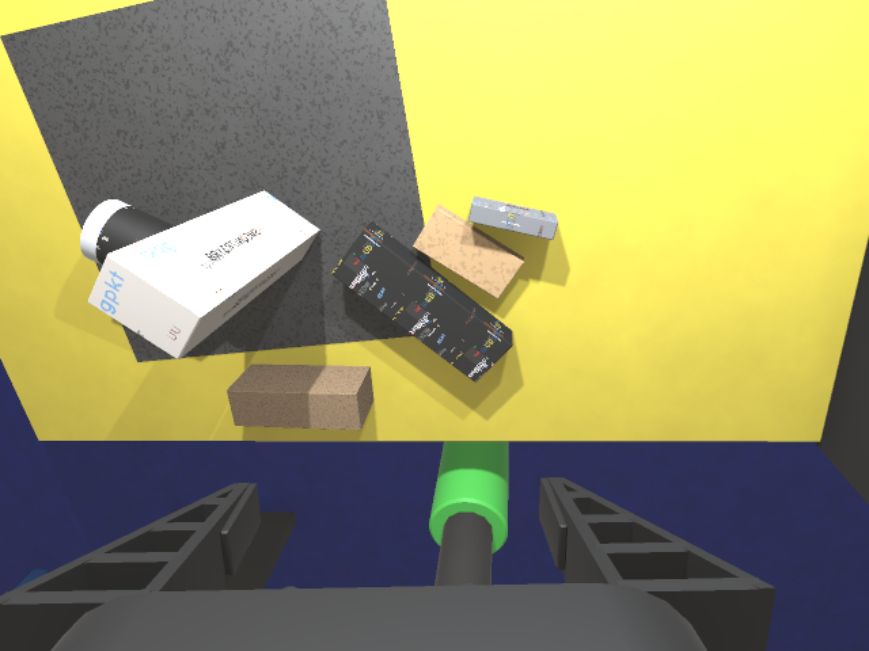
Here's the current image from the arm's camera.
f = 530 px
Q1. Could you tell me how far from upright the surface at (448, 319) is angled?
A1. 90°

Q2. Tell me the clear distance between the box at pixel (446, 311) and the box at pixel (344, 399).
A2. 74 mm

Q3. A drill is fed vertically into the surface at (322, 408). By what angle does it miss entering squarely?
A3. 0°

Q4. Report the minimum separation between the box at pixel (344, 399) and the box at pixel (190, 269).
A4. 116 mm

